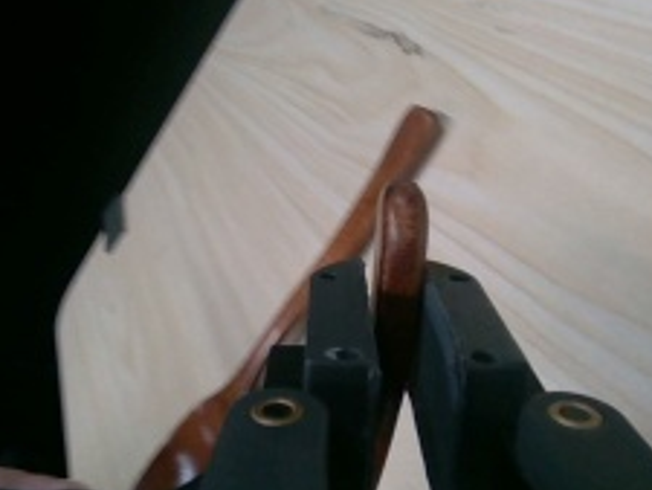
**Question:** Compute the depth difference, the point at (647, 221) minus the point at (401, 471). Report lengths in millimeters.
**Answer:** -24 mm

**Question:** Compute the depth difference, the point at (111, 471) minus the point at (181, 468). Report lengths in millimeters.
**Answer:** 68 mm

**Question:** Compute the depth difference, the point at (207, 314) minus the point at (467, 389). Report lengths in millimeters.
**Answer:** 201 mm

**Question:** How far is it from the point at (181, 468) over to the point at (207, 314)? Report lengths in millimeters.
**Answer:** 73 mm

